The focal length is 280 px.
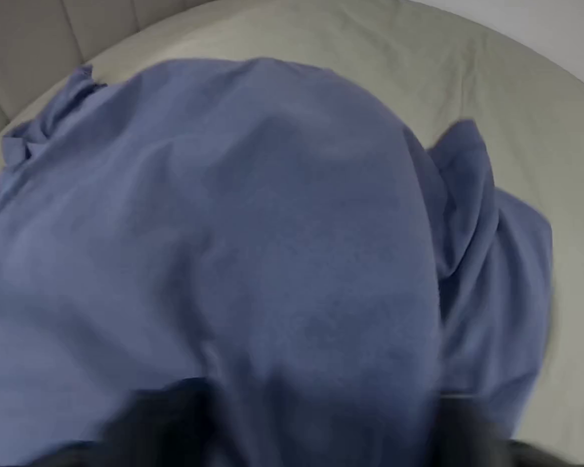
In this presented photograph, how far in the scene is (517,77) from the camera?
0.296m

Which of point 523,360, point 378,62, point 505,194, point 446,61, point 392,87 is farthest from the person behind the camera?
point 446,61

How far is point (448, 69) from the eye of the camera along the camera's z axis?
26.0 cm

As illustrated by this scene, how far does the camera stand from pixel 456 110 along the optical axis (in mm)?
204

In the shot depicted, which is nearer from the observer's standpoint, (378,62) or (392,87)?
(392,87)

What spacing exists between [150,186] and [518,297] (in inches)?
9.44

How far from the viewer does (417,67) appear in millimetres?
251

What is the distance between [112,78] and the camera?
10.54 inches

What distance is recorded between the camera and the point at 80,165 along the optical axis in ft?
0.661

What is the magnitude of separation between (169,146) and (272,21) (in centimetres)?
30.4

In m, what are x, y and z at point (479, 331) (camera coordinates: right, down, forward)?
(0.103, 0.052, 0.127)

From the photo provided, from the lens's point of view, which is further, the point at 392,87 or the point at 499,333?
the point at 392,87

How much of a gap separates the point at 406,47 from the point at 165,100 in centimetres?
28.5

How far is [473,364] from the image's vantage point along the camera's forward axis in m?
0.119

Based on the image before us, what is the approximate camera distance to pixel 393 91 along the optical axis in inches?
8.35

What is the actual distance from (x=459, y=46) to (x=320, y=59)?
0.902 ft

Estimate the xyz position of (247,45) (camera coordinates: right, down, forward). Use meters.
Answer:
(-0.051, -0.216, 0.280)

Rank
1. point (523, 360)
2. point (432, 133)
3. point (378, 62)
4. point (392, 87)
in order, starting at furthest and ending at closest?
point (378, 62), point (392, 87), point (432, 133), point (523, 360)

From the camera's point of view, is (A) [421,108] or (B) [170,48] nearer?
(A) [421,108]

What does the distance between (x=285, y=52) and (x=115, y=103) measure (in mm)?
174

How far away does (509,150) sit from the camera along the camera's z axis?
17.8 cm

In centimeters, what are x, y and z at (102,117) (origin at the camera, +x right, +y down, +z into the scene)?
(-17.7, -11.4, 21.8)

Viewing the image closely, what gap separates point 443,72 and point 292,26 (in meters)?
0.206
